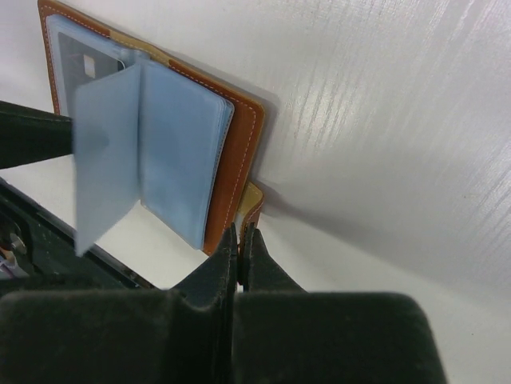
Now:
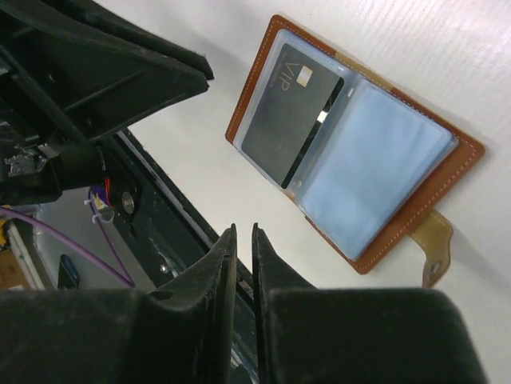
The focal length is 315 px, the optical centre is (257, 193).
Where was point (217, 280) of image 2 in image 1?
on the gripper
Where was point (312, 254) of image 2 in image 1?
[179, 250]
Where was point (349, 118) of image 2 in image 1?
[141, 104]
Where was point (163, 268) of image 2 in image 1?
hidden
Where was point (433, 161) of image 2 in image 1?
[222, 132]
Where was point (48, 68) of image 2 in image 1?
out of view
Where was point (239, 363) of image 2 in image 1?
hidden
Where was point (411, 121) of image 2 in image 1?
[190, 93]
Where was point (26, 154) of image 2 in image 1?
out of view
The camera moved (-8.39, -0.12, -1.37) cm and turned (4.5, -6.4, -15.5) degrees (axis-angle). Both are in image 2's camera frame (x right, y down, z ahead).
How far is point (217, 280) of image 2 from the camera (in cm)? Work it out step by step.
In image 1: it moves with the camera, so can't triangulate
Estimated depth ≈ 8.6 cm
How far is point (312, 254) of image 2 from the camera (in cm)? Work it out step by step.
In image 1: (179, 250)
Lens distortion: small
With the camera's turn undone = (179, 250) rotated by (-4.5, 6.4, 15.5) degrees = (199, 256)
Parallax in x = 199 − 312 = -113 px
Pixels from centre = 199 − 257 = -58 px
Depth = (focal length × move right − pixels from centre × move ahead) / parallax = (315 × (-8.39) − (-58) × (-1.37)) / (-113) = (-2642.85 − 79.46) / (-113) = -2722.31 / (-113) = 24.1 cm
